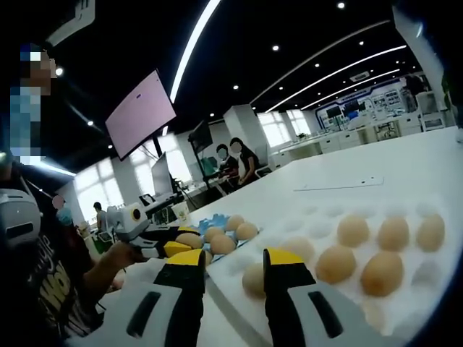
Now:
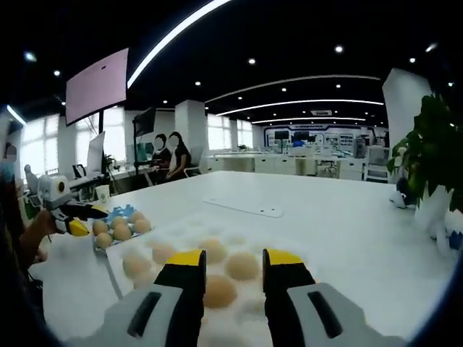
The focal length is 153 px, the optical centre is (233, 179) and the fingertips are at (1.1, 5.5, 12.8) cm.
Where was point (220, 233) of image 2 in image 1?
[342, 212]
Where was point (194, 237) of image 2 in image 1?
[317, 224]
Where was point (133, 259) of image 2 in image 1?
[251, 272]
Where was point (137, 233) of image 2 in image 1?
[242, 240]
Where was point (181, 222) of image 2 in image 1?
[290, 215]
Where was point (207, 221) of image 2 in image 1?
[319, 206]
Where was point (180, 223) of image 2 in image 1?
[289, 216]
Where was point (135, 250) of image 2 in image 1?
[250, 261]
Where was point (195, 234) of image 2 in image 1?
[316, 221]
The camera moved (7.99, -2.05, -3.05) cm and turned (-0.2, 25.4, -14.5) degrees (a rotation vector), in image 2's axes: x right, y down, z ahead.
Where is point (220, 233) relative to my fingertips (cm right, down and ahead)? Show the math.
In image 1: (342, 212)
Lens distortion: too large to triangulate
Depth by eye ≈ 26.6 cm
Right of the camera ≈ -2.5 cm
Down from the camera ≈ 10.0 cm
From the fingertips = (right, down, depth) - fingertips = (-2.5, 10.0, 26.6) - (1.1, 5.5, 12.8) = (-3.6, 4.5, 13.8) cm
Between the fingers? no
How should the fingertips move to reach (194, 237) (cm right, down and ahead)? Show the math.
In image 1: (317, 224)
Lens distortion: too large to triangulate
Depth by eye ≈ 25.3 cm
Right of the camera ≈ -7.0 cm
Down from the camera ≈ 10.4 cm
From the fingertips = (right, down, depth) - fingertips = (-7.0, 10.4, 25.3) - (1.1, 5.5, 12.8) = (-8.1, 4.9, 12.5) cm
Between the fingers? no
